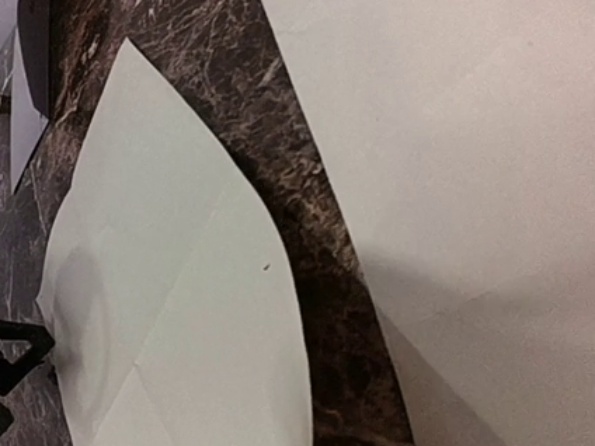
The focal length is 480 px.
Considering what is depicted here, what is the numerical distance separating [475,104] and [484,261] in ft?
0.104

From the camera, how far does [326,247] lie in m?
0.119

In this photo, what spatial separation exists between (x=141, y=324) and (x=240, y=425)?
2.71 inches

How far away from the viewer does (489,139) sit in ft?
0.298

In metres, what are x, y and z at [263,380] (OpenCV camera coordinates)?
(-0.009, 0.044, 0.130)

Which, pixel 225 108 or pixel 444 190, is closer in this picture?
pixel 444 190

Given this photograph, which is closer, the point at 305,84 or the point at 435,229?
the point at 435,229

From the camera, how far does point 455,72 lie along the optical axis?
0.319 ft

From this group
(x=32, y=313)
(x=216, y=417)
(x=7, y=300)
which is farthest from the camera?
(x=7, y=300)

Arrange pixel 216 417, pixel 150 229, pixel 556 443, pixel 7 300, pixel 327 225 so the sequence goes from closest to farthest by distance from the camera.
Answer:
pixel 556 443
pixel 327 225
pixel 216 417
pixel 150 229
pixel 7 300

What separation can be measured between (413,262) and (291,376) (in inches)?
1.83

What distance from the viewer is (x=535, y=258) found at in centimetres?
8.2

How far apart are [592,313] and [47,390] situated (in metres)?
0.307

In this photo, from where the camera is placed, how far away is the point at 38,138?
0.317 meters

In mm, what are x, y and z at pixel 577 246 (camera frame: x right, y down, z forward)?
(50, 3, 77)

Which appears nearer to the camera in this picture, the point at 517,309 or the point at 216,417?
the point at 517,309

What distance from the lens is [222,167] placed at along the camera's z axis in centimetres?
15.1

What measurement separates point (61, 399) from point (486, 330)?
255mm

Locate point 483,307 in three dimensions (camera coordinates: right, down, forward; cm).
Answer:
(3.7, 1.6, 8.9)

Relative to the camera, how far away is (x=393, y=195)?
0.106m

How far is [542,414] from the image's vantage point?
0.077 m

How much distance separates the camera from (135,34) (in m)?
0.214
